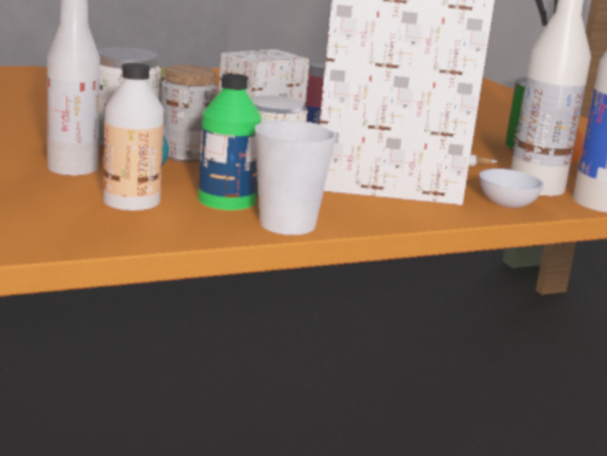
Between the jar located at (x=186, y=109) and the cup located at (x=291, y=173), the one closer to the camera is the cup.
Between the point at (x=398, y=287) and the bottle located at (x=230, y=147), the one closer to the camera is the bottle located at (x=230, y=147).
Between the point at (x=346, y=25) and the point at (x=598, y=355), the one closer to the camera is the point at (x=346, y=25).
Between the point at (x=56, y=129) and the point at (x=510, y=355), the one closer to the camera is the point at (x=56, y=129).
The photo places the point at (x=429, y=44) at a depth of 40.2 in.
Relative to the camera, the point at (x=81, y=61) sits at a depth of 40.1 in.
